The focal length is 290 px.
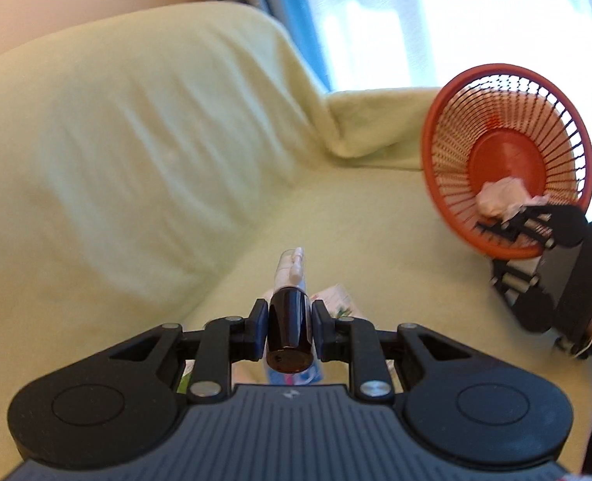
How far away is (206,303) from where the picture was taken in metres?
0.384

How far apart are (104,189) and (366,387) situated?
31.0 centimetres

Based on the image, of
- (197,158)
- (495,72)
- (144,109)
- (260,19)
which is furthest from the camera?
(260,19)

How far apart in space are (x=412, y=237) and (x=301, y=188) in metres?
0.266

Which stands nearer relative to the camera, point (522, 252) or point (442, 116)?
point (522, 252)

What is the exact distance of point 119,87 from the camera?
0.845ft

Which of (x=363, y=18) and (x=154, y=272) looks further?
(x=363, y=18)

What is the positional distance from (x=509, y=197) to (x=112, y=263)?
49.4 centimetres

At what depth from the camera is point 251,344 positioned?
97 mm

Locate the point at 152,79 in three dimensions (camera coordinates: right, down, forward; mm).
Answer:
(-181, -202, 293)

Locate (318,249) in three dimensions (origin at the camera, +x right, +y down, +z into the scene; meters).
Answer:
(0.033, 0.013, 0.426)

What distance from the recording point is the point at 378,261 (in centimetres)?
37.7

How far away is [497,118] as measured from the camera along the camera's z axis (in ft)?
1.016

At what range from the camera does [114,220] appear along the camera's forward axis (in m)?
0.272

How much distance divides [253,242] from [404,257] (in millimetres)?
238

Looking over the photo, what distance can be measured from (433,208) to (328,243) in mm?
185

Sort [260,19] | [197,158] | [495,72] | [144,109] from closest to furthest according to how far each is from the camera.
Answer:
[495,72]
[144,109]
[197,158]
[260,19]

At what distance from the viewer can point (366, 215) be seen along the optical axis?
0.465m

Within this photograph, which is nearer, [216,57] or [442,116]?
[442,116]

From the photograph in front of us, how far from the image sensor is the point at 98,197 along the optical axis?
254 millimetres

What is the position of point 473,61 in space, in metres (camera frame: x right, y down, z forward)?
(0.425, -0.425, 0.497)

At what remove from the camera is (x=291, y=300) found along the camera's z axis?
0.427 feet

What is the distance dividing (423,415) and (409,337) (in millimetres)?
37
